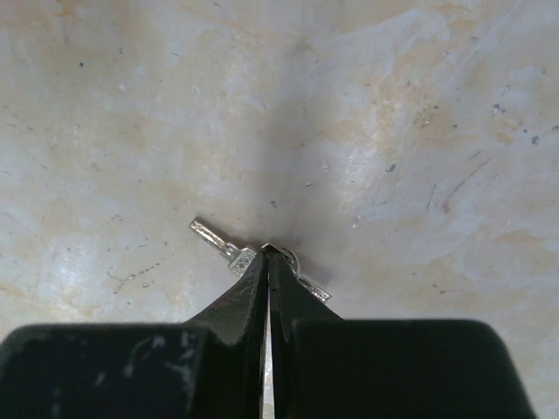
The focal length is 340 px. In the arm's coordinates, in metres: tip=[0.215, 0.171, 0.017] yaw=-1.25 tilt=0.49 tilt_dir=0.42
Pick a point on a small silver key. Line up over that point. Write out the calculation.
Small silver key: at (211, 233)
Where the gripper would land: (272, 249)
Error right in the picture ≈ -0.027 m
Error up in the picture ≈ 0.007 m
Picture right, in the arm's axes = (cos(yaw), sin(yaw)) = (cos(-1.25), sin(-1.25)) = (0.315, -0.949)
Picture up, in the arm's axes = (-sin(yaw), cos(yaw)) = (0.949, 0.315)
Move = error right * picture right + error up * picture up = -0.027 * (0.315, -0.949) + 0.007 * (0.949, 0.315) = (-0.002, 0.028) m
Goal = tip + move = (0.215, 0.171) + (-0.002, 0.028) = (0.213, 0.199) m
Length of the move = sqrt((-0.002)^2 + 0.028^2) = 0.028 m
Lined up already (within 0.02 m)? 0.028 >= 0.02, so no
